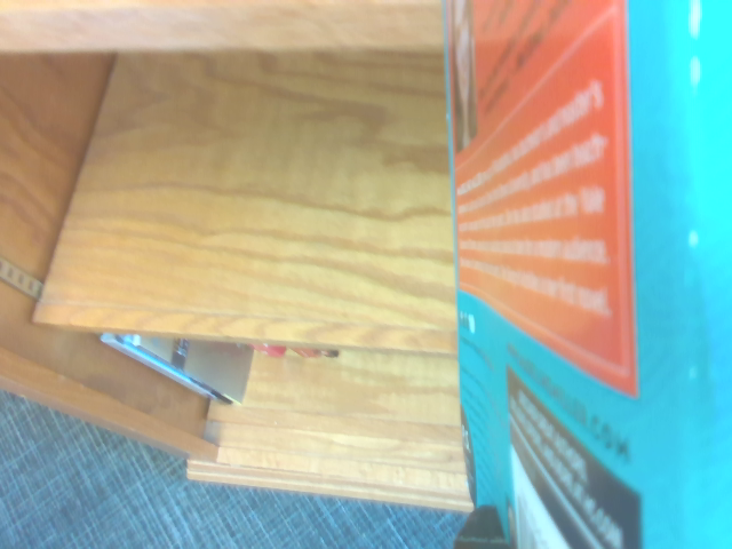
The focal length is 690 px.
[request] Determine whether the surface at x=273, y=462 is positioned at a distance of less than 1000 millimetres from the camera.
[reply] yes
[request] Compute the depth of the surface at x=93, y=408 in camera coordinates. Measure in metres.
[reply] 0.617 metres
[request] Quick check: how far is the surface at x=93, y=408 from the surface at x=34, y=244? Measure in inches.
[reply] 6.1 inches
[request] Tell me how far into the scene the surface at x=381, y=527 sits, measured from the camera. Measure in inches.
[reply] 36.3 inches
